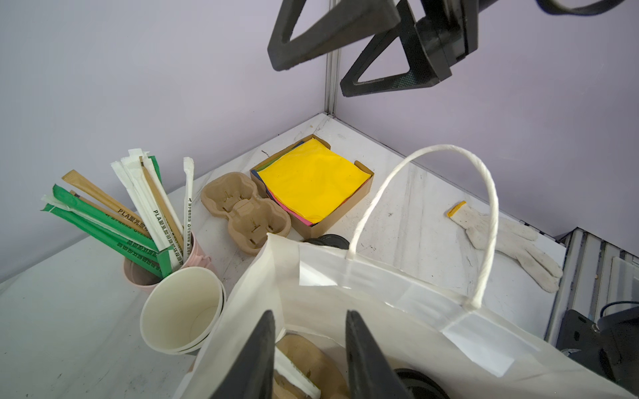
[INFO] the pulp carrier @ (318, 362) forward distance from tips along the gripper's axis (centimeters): 11.6
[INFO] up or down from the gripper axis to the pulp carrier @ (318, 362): down
